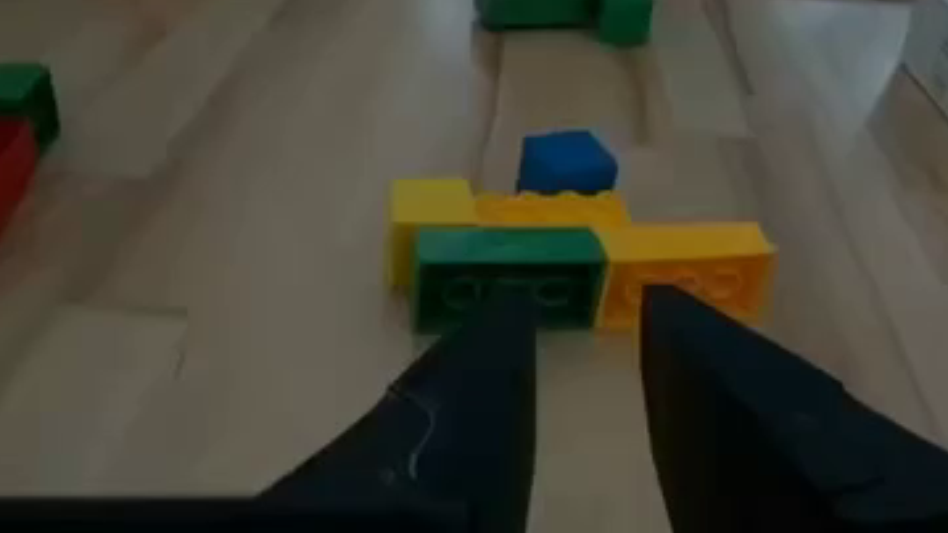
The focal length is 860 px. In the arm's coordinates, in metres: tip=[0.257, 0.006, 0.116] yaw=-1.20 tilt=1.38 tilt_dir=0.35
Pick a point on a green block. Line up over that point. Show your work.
Green block: pixel (471, 259)
Where the gripper would land: below the image
Offset right in the image: about -0.014 m
Offset up in the image: about 0.142 m
Image right, in the arm's axes = (cos(yaw), sin(yaw)) = (cos(-1.20), sin(-1.20)) = (0.362, -0.932)
Image up, in the arm's axes = (-sin(yaw), cos(yaw)) = (0.932, 0.362)
Move = offset right * image right + offset up * image up = -0.014 * (0.362, -0.932) + 0.142 * (0.932, 0.362) = (0.127, 0.064) m
Target = tip + move = (0.257, 0.006) + (0.127, 0.064) = (0.384, 0.070) m
Distance to move = sqrt(0.127^2 + 0.064^2) = 0.142 m
Lined up to begin with (within 0.02 m)? 0.142 >= 0.02, so no
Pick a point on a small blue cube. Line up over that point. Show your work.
Small blue cube: pixel (566, 156)
Where the gripper would land: below the image
Offset right in the image: about 0.021 m
Offset up in the image: about 0.217 m
Image right, in the arm's axes = (cos(yaw), sin(yaw)) = (cos(-1.20), sin(-1.20)) = (0.362, -0.932)
Image up, in the arm's axes = (-sin(yaw), cos(yaw)) = (0.932, 0.362)
Move = offset right * image right + offset up * image up = 0.021 * (0.362, -0.932) + 0.217 * (0.932, 0.362) = (0.210, 0.059) m
Target = tip + move = (0.257, 0.006) + (0.210, 0.059) = (0.467, 0.065) m
Distance to move = sqrt(0.210^2 + 0.059^2) = 0.218 m
Lined up to begin with (within 0.02 m)? 0.218 >= 0.02, so no
